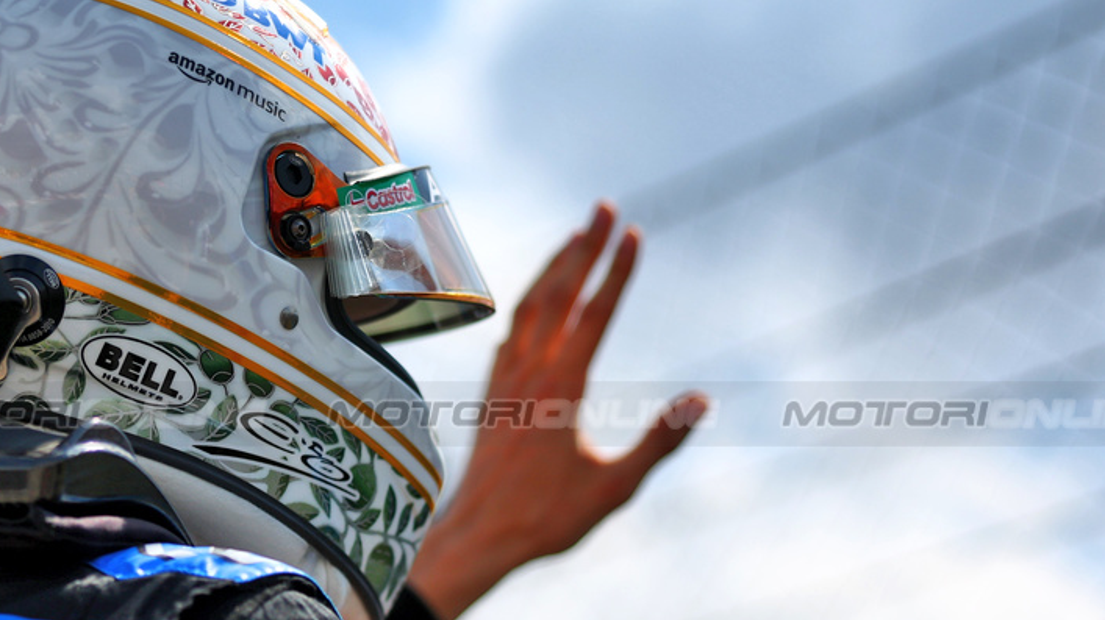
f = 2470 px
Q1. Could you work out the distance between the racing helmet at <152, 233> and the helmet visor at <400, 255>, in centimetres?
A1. 12 centimetres

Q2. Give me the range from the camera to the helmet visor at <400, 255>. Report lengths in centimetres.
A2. 104 centimetres

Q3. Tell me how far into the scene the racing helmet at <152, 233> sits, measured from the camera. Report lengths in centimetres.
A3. 97 centimetres

